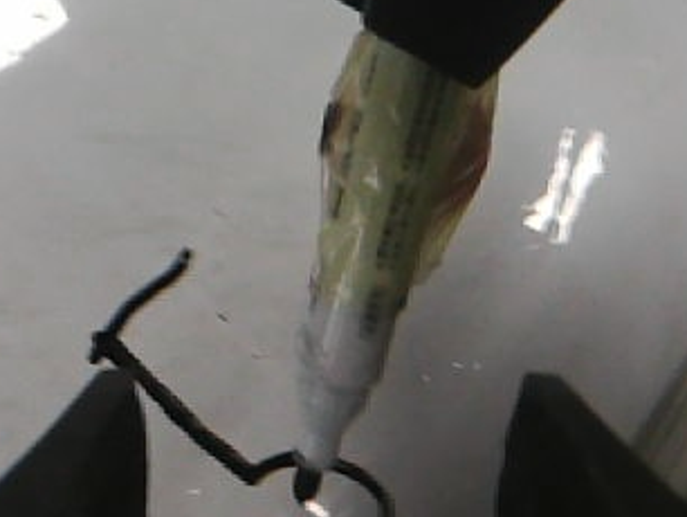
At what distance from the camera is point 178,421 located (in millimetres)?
249

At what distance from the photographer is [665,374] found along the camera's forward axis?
30.3 centimetres

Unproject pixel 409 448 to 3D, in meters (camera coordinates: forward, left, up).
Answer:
(0.267, -0.015, -0.044)

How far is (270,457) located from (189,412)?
0.068ft

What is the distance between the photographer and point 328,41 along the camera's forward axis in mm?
306

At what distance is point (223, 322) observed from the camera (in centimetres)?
26.2

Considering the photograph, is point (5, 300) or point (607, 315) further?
point (607, 315)

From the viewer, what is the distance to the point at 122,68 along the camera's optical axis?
278 mm

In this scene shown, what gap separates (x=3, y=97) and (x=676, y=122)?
7.98 inches

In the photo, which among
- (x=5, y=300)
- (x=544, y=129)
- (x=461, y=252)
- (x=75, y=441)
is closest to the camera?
(x=75, y=441)

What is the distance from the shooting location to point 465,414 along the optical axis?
0.906 ft

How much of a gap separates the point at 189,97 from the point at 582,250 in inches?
4.57

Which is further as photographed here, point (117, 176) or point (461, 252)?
point (461, 252)

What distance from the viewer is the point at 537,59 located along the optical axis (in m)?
0.334

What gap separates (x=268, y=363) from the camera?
0.861 feet

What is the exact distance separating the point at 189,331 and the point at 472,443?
0.073 metres

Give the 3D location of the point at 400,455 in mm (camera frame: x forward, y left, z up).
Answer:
(266, -13, -45)

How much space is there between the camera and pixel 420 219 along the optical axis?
0.564 ft

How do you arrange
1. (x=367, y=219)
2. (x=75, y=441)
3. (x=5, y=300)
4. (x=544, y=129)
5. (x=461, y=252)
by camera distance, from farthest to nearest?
(x=544, y=129) → (x=461, y=252) → (x=5, y=300) → (x=367, y=219) → (x=75, y=441)

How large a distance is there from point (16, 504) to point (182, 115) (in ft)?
0.659

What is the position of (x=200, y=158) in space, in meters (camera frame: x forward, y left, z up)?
(0.276, 0.036, 0.025)

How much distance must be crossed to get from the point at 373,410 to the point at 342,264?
0.096m

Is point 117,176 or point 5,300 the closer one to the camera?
point 5,300
